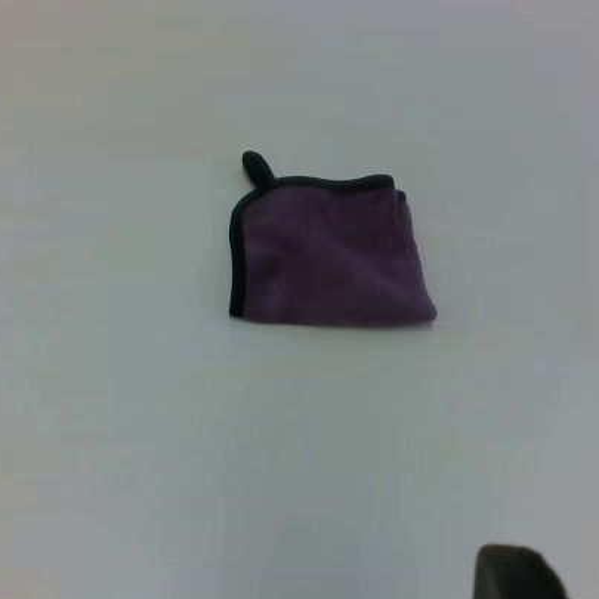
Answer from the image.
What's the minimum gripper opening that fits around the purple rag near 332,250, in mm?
121 millimetres wide.
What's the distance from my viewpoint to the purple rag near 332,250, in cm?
It's roughly 57.5 centimetres from the lens.
